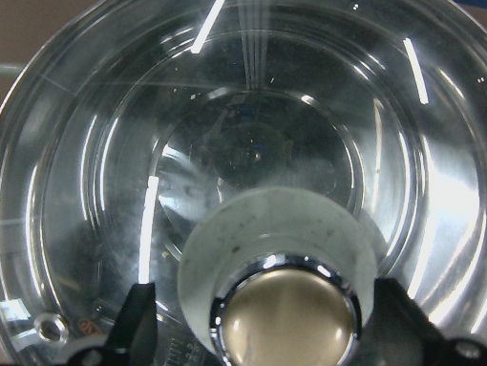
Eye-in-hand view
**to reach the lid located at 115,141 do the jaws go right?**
Nope.

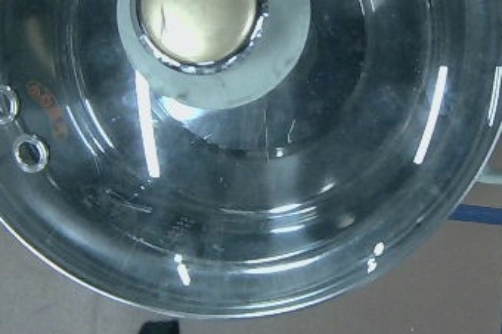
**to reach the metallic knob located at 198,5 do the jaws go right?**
Nope.

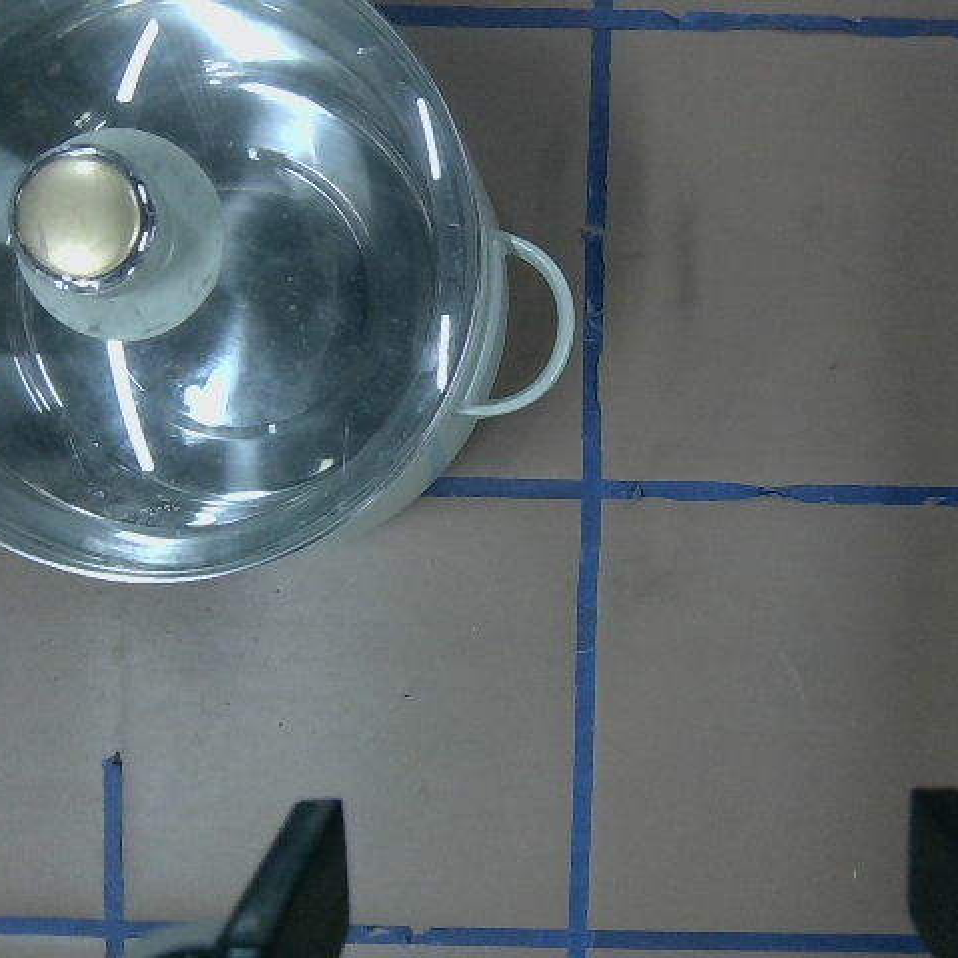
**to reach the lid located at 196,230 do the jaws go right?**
Nope.

